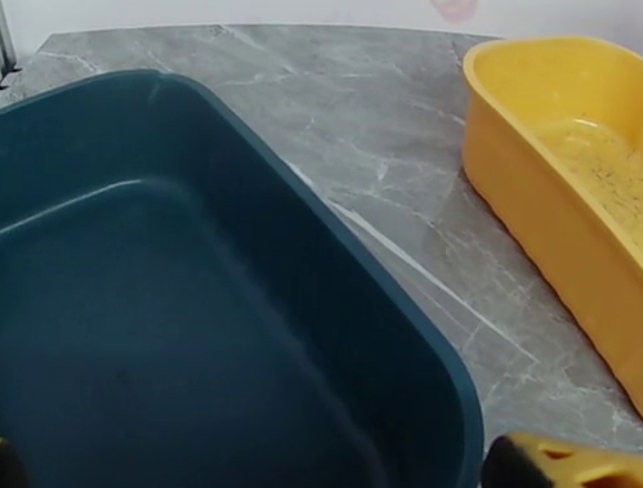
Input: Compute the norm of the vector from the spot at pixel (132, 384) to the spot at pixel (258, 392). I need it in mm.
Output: Best guess: 50 millimeters.
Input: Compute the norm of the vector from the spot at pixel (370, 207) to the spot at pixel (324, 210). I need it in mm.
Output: Best guess: 102 millimeters.
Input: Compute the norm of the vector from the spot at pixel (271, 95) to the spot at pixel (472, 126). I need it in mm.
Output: Best guess: 143 millimeters.
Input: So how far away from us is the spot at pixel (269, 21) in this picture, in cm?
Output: I'd say 42.3 centimeters.
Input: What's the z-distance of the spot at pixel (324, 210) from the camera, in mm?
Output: The spot at pixel (324, 210) sits about 179 millimeters away.
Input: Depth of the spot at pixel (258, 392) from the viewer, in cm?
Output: I'd estimate 20.2 centimeters.
